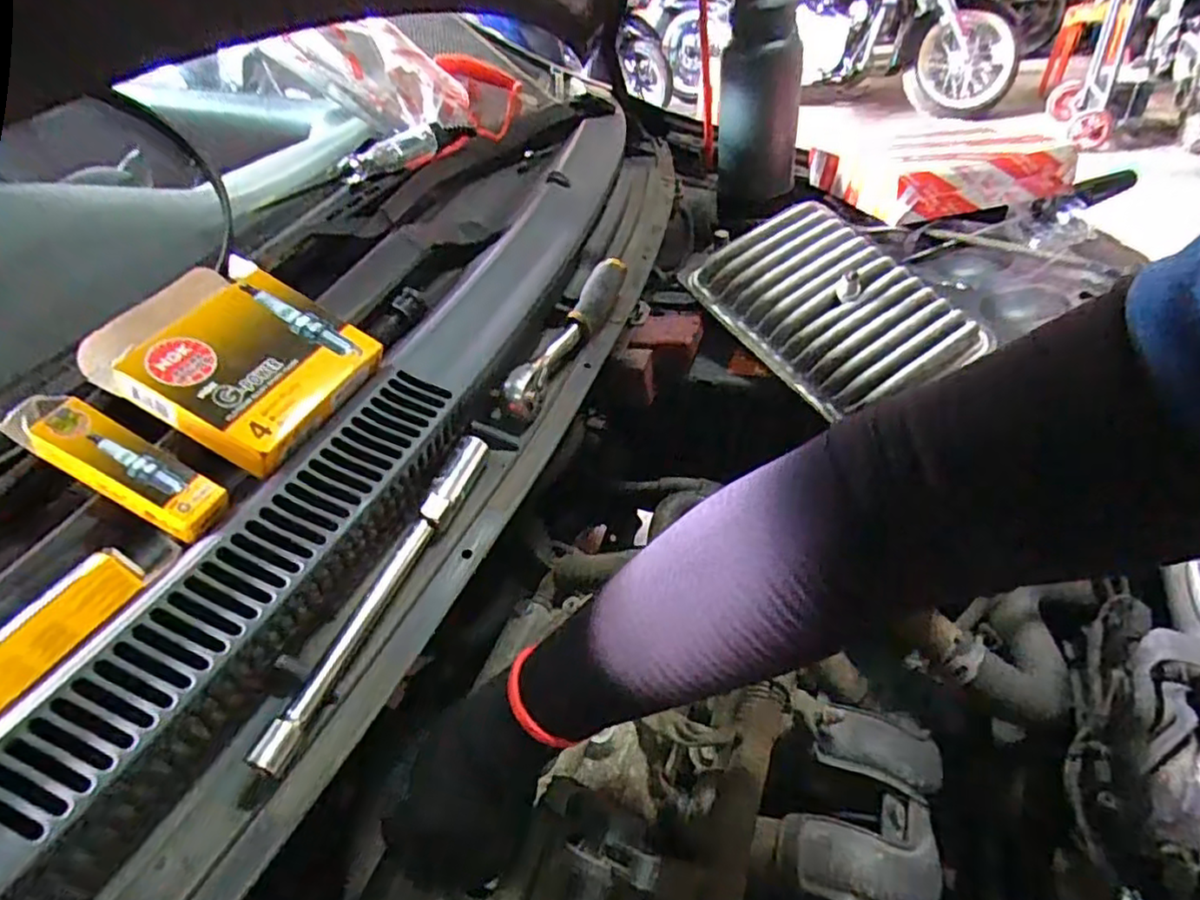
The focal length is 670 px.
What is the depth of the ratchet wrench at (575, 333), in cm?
48.8
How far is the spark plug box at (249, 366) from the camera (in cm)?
38.1
